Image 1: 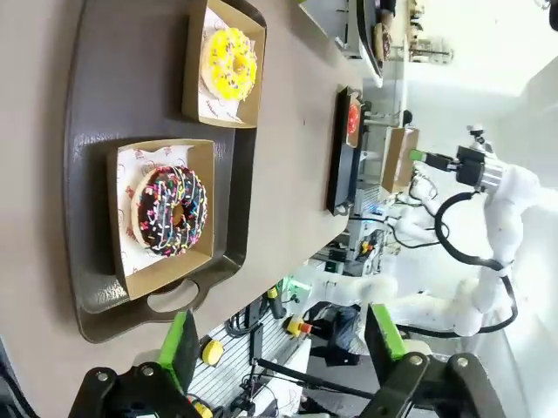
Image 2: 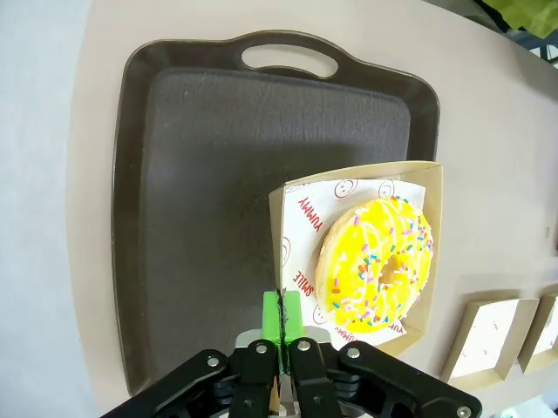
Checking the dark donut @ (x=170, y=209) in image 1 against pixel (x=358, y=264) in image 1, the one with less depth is the dark donut @ (x=170, y=209) in image 1.
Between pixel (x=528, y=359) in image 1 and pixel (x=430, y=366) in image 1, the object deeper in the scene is pixel (x=528, y=359) in image 1.
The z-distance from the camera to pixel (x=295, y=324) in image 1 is 1206 mm.
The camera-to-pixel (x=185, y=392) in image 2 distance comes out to 80 mm.
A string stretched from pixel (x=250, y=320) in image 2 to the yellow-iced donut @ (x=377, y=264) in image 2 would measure 181 mm.
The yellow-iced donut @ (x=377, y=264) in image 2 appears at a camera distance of 170 mm.
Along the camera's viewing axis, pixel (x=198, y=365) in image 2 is 89 mm out.
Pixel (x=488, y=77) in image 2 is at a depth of 284 mm.
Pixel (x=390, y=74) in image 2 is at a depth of 254 mm.
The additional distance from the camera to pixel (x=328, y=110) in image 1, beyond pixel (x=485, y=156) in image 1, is 194 mm.
